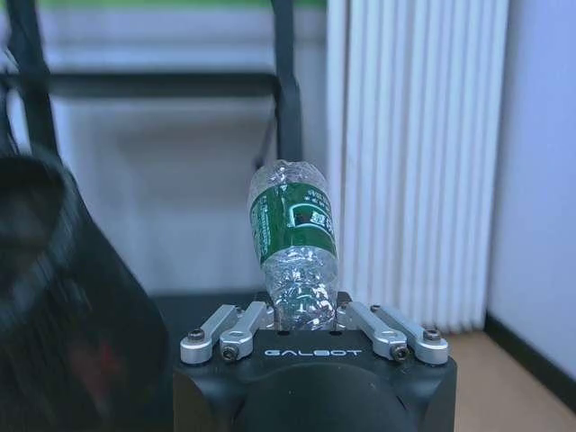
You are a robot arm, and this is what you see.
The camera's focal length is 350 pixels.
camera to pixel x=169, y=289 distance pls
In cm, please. 95.7
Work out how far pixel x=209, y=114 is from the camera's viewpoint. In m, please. 0.873
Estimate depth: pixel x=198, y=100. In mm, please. 786
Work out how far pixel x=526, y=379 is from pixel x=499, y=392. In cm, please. 8.6
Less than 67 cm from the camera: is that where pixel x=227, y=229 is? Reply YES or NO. NO
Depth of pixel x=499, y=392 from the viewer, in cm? 66.7
